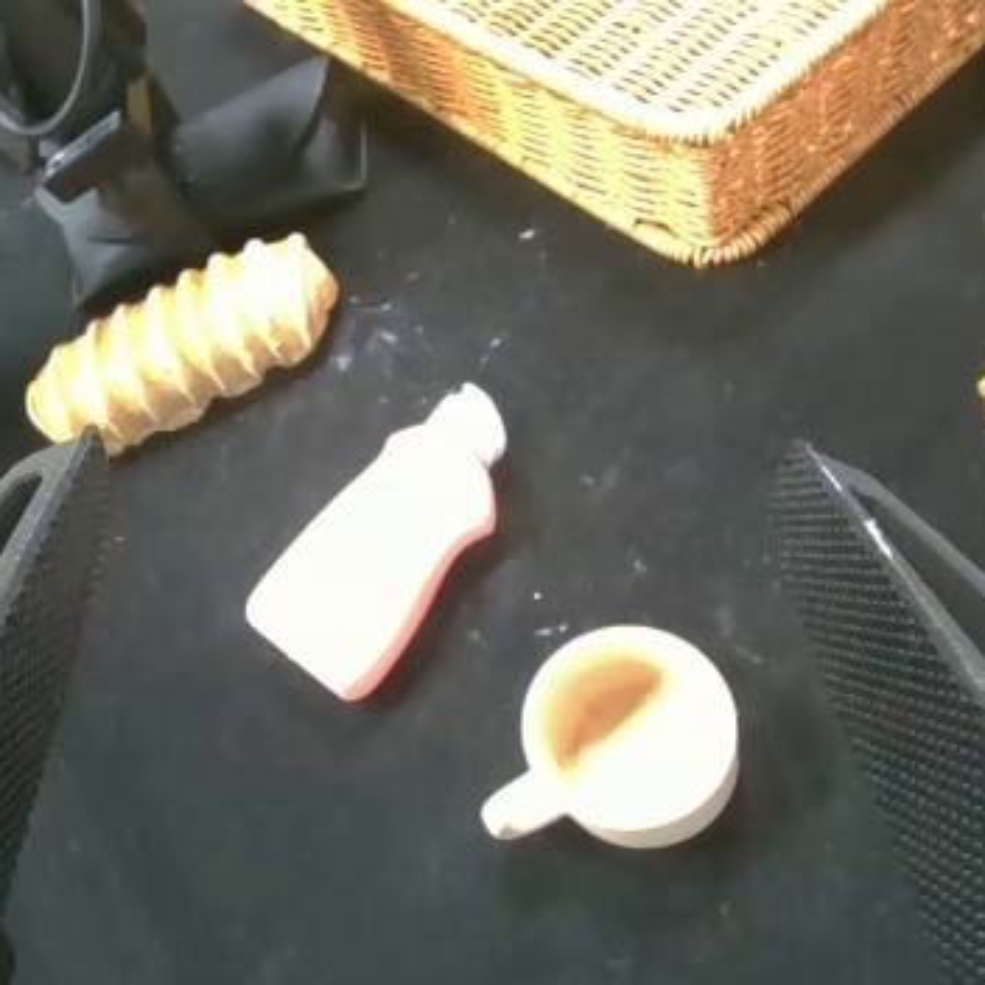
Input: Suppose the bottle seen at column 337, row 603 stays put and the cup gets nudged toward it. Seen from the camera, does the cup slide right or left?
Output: Left.
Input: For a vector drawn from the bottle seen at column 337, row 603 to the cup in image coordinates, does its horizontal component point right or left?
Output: Right.
